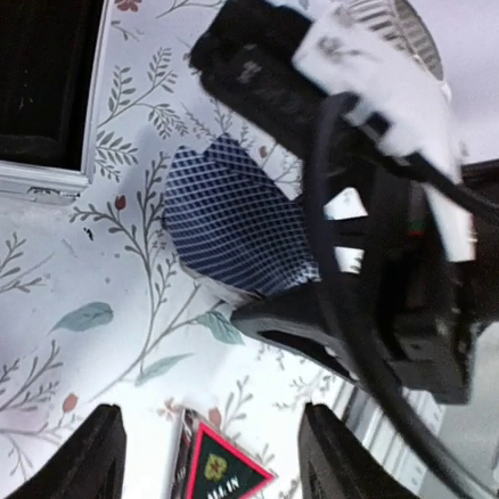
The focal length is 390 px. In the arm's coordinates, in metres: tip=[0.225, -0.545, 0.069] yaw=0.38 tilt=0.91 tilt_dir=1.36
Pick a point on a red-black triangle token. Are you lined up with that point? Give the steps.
Red-black triangle token: pixel (226, 475)
Going straight down, the gripper lands at: (116, 387)
Error right in the image ~ 0.049 m
Error up in the image ~ -0.044 m
Image right, in the arm's axes = (cos(yaw), sin(yaw)) = (cos(0.38), sin(0.38)) = (0.929, 0.371)
Image up, in the arm's axes = (-sin(yaw), cos(yaw)) = (-0.371, 0.929)
Move = error right * image right + error up * image up = 0.049 * (0.929, 0.371) + (-0.044) * (-0.371, 0.929) = (0.062, -0.023) m
Target = tip + move = (0.225, -0.545) + (0.062, -0.023) = (0.287, -0.568) m
Distance to move = sqrt(0.062**2 + (-0.023)**2) = 0.066 m
Lined up (within 0.02 m)? 0.066 >= 0.02, so no
